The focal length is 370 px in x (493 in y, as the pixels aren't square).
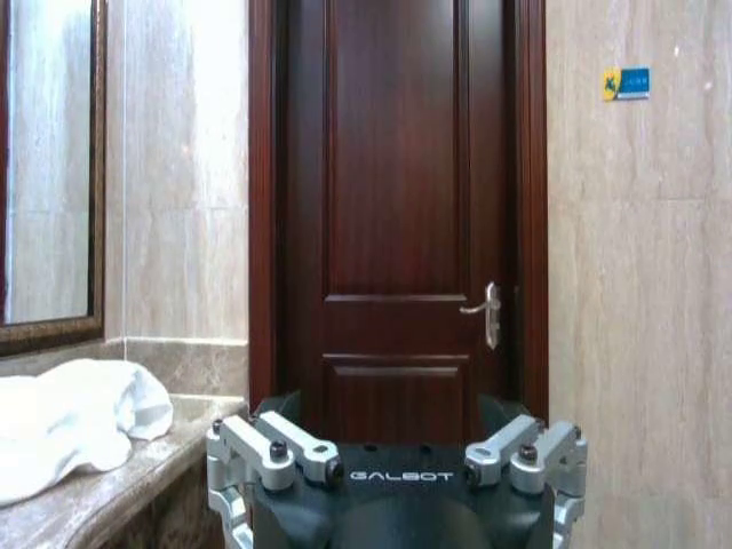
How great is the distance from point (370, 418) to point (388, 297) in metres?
0.28

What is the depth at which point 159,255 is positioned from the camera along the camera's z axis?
1.06 metres

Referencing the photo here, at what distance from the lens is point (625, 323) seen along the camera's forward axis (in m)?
0.98

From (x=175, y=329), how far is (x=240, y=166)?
395mm

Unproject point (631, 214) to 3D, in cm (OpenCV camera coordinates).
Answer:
(69.9, -12.7, 99.0)

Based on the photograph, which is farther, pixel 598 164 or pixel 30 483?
pixel 598 164

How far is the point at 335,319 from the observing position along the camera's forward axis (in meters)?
1.13

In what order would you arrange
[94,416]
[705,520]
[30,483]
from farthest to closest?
[705,520] > [94,416] > [30,483]

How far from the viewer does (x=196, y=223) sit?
1061 millimetres

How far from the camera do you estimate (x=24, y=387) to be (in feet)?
2.09

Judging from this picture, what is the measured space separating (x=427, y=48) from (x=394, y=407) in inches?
32.21

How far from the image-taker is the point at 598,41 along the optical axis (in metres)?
1.01

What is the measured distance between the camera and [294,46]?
1147mm

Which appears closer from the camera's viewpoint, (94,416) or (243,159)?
(94,416)

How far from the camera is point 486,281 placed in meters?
1.10

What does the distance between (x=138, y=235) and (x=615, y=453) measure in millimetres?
1390

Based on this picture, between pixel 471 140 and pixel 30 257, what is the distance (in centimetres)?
131.2

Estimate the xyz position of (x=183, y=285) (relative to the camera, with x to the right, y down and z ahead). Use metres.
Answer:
(-0.531, 0.016, 1.057)

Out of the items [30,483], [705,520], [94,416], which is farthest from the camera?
[705,520]

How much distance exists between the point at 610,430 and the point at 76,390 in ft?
4.01

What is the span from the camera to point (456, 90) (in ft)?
3.66

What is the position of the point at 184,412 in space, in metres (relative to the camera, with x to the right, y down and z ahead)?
(-0.465, 0.252, 0.929)
